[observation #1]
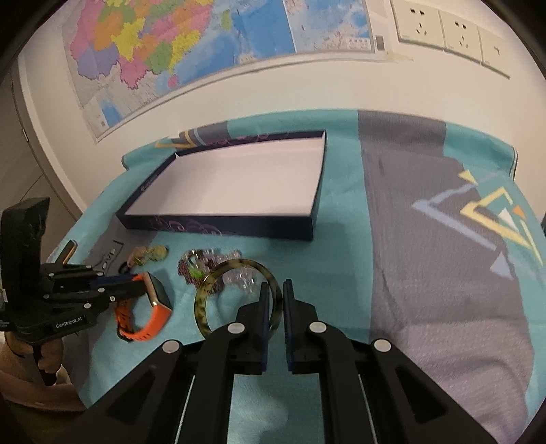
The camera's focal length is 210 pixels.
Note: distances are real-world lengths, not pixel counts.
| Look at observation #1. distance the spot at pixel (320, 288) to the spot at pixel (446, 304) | 0.104m. |
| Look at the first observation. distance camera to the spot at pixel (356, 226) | 0.185m. |
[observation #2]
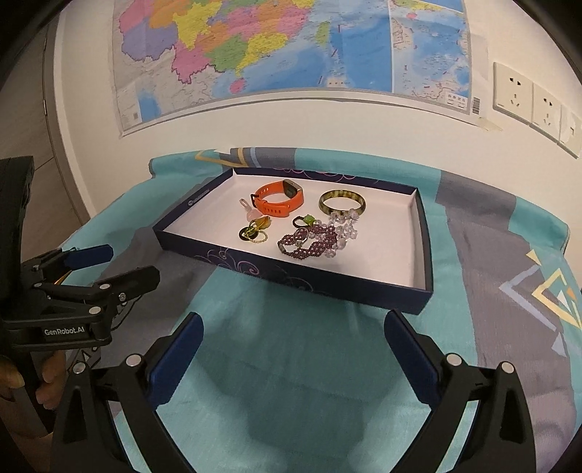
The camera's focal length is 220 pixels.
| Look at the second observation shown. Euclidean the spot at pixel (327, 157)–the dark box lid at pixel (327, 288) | 0.260m. |
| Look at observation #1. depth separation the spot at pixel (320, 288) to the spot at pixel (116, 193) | 0.250m. |
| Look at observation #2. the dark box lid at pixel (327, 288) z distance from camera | 0.175m. |
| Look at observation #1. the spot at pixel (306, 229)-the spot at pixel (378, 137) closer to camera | The spot at pixel (306, 229). |
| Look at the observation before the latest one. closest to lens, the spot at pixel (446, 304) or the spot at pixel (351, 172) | The spot at pixel (446, 304). |
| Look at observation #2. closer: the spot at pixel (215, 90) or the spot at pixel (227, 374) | The spot at pixel (227, 374). |
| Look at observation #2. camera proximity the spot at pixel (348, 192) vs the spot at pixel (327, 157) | The spot at pixel (348, 192). |
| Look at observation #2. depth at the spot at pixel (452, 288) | 0.173m. |
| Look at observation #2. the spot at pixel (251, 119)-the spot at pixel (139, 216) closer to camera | The spot at pixel (139, 216). |
